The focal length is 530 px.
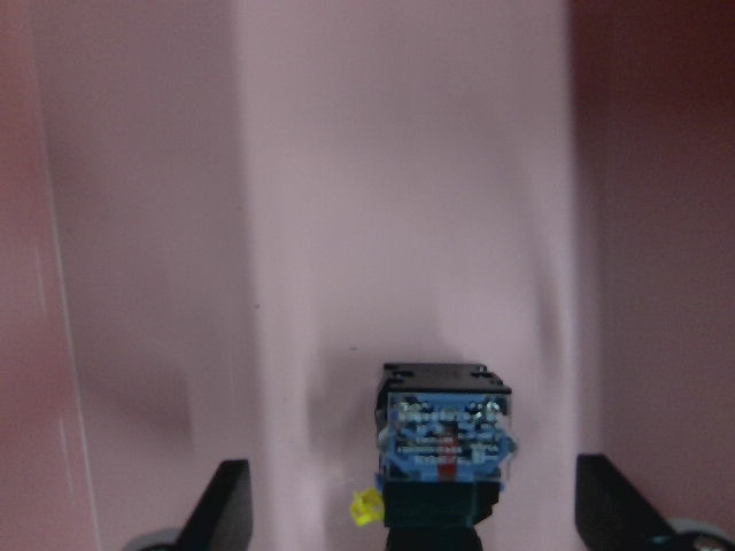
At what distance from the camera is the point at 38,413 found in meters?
0.152

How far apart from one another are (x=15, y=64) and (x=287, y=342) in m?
0.110

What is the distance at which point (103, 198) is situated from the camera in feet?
0.511

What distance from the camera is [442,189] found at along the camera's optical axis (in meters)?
0.158

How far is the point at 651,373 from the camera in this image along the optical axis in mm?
166

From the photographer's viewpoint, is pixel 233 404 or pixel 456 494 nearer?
pixel 456 494

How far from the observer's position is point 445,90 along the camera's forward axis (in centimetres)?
15.5

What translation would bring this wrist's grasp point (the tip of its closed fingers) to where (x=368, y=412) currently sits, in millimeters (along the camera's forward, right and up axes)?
(5, -13, 16)

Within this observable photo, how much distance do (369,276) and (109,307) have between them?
78mm

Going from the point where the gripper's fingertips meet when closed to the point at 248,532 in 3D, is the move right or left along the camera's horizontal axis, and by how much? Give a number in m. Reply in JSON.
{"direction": "left", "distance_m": 0.044}

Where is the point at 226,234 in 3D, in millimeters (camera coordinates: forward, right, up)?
(158, -42, 13)

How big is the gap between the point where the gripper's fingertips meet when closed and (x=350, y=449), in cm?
2.0

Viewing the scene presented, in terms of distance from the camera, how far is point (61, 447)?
160 millimetres

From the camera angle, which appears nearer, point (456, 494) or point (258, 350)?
point (456, 494)

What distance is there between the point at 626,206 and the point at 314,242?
0.309ft

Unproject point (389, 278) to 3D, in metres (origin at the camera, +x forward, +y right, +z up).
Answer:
(0.161, 0.006, 0.000)

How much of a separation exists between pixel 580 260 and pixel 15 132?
166mm

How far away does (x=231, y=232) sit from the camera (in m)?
0.158

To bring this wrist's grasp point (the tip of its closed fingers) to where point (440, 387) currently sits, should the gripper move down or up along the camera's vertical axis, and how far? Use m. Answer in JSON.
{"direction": "up", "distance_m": 0.030}

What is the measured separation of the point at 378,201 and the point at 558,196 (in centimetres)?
5.4

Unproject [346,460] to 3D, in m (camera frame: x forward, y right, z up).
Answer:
(0.167, -0.007, -0.058)

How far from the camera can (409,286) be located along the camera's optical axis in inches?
6.35

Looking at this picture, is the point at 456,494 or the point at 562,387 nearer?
the point at 456,494

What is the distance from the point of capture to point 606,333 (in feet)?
0.538
